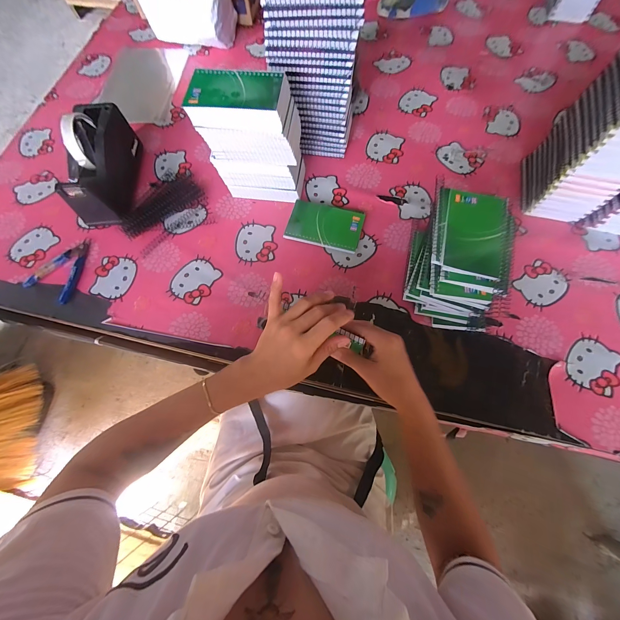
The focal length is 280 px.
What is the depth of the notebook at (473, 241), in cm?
38.2
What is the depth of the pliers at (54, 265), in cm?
47.6
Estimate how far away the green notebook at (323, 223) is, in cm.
49.9
